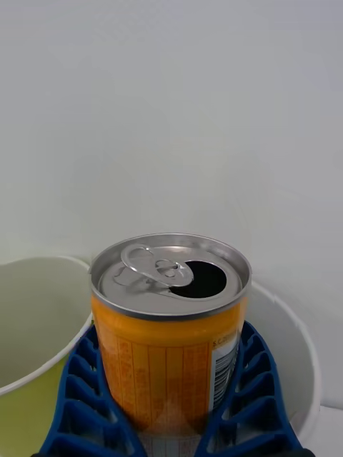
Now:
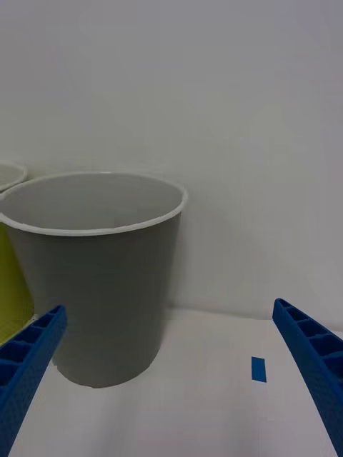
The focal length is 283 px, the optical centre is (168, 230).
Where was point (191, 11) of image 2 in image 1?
[322, 86]
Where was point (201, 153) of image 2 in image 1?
[317, 259]
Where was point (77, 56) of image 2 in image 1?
[150, 147]
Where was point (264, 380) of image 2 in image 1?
out of view
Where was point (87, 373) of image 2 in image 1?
out of view
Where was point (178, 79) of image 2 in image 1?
[293, 175]
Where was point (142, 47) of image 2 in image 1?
[242, 136]
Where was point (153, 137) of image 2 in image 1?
[252, 240]
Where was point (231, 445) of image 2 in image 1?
out of view
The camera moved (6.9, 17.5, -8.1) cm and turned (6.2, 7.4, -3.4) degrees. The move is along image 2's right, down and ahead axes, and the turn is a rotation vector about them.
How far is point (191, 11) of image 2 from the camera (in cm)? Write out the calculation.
Same point in image 1: (322, 86)
Lens distortion: too large to triangulate
Depth by eye ≈ 32.3 cm
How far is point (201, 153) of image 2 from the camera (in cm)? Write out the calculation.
Same point in image 1: (317, 259)
Lens distortion: small
Without the rotation = (317, 259) rotated by (-6.2, -7.4, 3.4) degrees = (273, 295)
Disparity in y = 295 − 153 = 142 px
Pixels from centre = 295 − 230 = 65 px
Depth = (focal length × move down − pixels from centre × move ahead) ÷ disparity = (283 × 17.5 − 65 × (-8.1)) ÷ 142 = (4952.5 − (-526.5)) ÷ 142 = 5479 ÷ 142 = 38.6 cm
